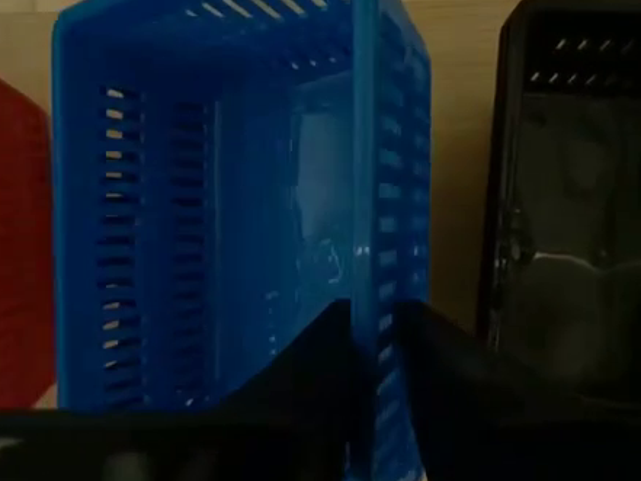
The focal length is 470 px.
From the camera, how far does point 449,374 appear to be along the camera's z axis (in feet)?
0.239

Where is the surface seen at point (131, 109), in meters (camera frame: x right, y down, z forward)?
(-0.069, -0.048, 0.176)

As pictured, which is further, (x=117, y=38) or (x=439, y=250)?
(x=439, y=250)

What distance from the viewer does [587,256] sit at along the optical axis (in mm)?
188

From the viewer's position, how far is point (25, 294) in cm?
19.5

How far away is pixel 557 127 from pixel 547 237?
0.045 m

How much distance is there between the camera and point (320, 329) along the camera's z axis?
0.287ft

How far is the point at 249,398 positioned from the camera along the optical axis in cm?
6.3

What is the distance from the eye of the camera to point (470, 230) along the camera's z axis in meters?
0.199

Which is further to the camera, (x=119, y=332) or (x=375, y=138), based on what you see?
(x=119, y=332)

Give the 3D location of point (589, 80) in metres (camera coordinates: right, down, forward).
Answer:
(0.102, -0.060, 0.172)

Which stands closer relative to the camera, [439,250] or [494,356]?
[494,356]

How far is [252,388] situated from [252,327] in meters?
0.131

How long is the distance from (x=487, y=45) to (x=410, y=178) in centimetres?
10.9

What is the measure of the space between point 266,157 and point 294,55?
4.1 centimetres

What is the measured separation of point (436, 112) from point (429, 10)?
4.3 cm

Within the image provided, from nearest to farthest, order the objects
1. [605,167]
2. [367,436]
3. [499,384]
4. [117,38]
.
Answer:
[499,384] → [367,436] → [117,38] → [605,167]

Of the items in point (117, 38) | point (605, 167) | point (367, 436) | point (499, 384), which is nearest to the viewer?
point (499, 384)

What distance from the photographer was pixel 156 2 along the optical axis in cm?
14.3

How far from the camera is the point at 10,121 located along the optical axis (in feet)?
0.637

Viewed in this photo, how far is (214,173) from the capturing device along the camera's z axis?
0.199 meters

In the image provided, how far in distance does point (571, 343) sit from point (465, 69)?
12.3 cm

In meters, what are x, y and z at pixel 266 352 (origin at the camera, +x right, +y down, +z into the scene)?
(-0.022, 0.046, 0.192)
